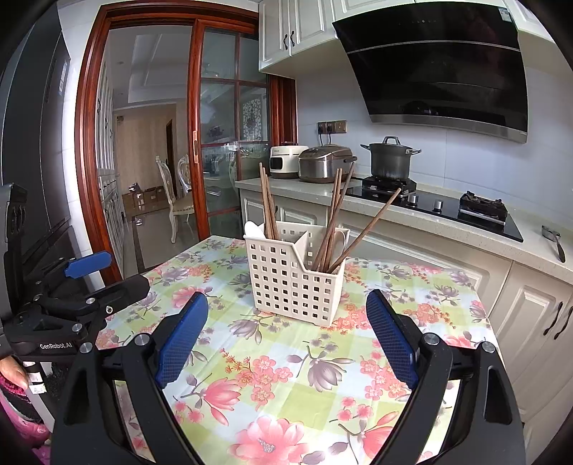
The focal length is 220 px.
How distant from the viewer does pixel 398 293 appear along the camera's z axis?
413 millimetres

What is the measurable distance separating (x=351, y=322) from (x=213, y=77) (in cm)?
169.9

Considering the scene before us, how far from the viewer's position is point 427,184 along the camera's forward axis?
103.3 cm

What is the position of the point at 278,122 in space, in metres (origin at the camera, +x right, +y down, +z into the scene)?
(-0.078, -0.940, 1.646)

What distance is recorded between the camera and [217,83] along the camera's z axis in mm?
1267

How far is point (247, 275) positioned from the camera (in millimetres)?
506

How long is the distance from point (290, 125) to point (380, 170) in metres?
1.062

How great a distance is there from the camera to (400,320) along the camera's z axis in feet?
0.272

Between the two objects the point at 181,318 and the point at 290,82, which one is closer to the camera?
the point at 181,318

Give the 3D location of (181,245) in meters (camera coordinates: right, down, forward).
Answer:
(-1.321, 0.112, 2.510)

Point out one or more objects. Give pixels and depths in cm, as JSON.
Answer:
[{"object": "inner divider", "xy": [303, 243], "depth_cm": 36.1}]

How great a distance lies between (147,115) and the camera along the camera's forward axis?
408.6 cm

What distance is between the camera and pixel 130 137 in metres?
4.130

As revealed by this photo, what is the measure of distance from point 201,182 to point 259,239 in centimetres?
125.8

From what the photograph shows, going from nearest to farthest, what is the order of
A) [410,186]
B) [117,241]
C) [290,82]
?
[410,186] < [290,82] < [117,241]

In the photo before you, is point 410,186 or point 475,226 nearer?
point 475,226

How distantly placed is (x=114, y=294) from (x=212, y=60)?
1762 millimetres

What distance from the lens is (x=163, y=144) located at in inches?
190.27
